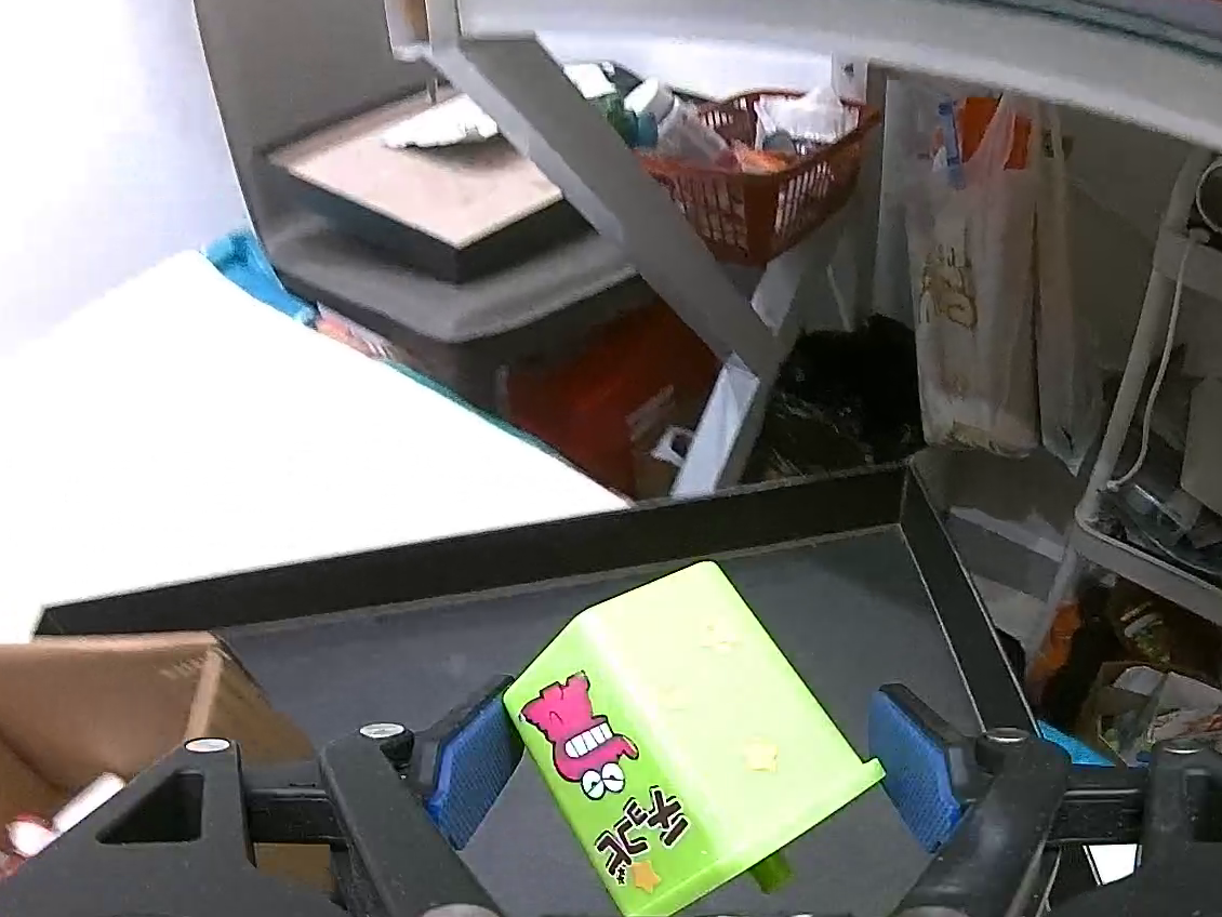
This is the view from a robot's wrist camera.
Comparing the orange basket and the black tray, the smaller distance from the camera belongs to the black tray.
Width-wise, the lime-green toy block comes in at 3.9 cm.
